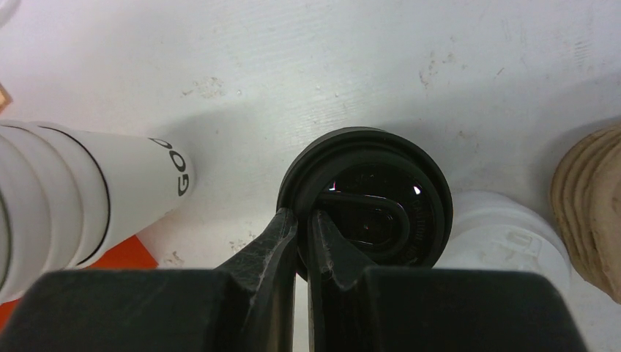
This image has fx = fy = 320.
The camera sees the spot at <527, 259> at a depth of 18.7 centimetres.
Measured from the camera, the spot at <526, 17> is 22.0 centimetres away.
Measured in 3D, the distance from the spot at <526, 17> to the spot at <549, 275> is 17.3 centimetres.
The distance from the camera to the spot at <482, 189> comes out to 24.0 centimetres.
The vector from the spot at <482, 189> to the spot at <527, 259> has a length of 6.6 centimetres.
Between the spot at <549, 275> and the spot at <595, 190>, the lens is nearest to the spot at <595, 190>.
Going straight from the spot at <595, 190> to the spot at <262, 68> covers 22.8 centimetres.
